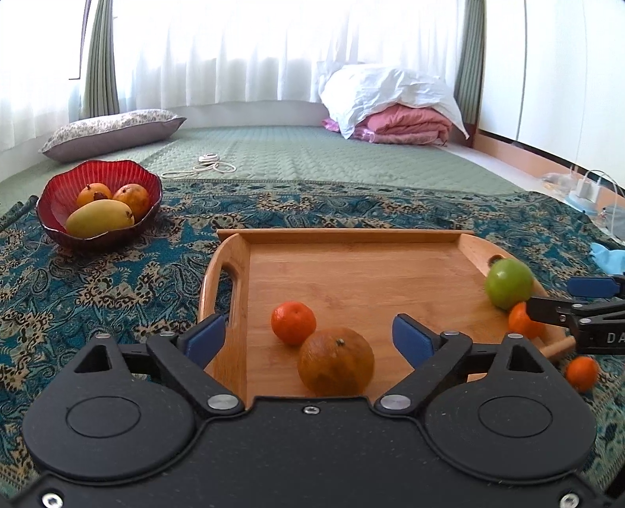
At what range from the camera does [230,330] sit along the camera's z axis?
225 mm

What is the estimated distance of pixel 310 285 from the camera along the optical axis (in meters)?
0.306

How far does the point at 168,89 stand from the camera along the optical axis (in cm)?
130.5

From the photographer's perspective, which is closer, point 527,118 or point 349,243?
point 349,243

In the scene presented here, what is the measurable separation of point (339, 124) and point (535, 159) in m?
0.996

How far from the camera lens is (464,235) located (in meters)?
0.404

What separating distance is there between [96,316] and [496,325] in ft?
1.352

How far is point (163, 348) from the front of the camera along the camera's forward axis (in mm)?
84

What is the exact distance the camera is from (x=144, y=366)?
0.279 ft

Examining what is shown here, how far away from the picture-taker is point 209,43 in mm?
1214

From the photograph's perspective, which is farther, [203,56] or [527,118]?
[203,56]

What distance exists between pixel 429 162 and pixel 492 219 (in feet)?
1.760

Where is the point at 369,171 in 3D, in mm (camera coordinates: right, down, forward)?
(155, -223, 769)

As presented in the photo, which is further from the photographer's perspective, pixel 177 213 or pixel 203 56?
pixel 203 56

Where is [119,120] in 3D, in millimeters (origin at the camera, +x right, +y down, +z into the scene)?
(-826, -566, 961)

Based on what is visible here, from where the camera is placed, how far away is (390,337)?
247 mm

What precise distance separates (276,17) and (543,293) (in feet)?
5.494
